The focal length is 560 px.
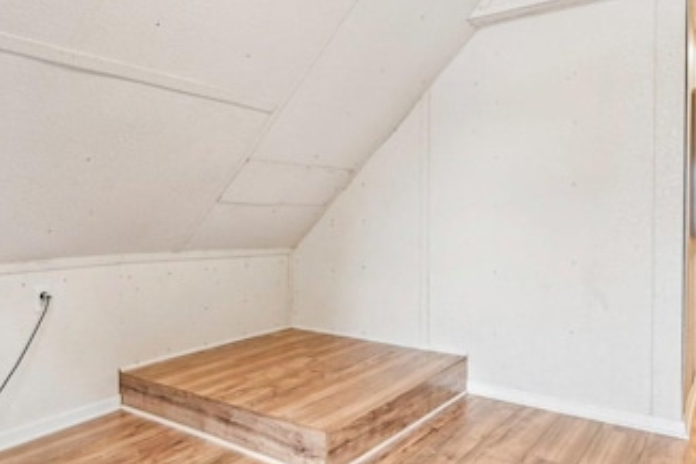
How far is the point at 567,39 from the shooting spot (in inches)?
123

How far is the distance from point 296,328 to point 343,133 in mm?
1537

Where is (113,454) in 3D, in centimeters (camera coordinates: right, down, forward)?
(-100, 94, 227)

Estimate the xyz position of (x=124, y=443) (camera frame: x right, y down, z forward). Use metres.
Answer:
(-1.00, 0.94, 2.38)

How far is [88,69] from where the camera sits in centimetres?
179

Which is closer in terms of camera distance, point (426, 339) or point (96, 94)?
point (96, 94)

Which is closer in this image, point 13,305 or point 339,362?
point 13,305

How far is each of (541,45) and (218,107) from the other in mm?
1785

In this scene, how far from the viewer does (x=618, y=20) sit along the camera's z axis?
300 centimetres

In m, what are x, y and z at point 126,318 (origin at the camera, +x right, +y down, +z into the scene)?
(-1.19, 0.46, 2.84)

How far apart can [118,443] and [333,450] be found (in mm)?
959

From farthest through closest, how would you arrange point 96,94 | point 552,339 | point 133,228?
point 552,339 > point 133,228 > point 96,94

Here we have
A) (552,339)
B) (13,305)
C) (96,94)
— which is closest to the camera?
(96,94)

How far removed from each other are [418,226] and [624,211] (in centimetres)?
103

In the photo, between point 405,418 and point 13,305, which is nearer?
point 13,305

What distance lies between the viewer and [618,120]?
3.03m

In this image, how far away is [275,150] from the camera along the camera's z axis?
294cm

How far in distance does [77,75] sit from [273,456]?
168 cm

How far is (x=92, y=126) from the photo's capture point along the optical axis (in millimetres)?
2003

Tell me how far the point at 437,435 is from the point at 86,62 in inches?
87.5

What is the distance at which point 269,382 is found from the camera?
2813 millimetres

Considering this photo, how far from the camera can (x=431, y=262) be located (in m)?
3.52

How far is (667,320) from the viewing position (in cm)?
296
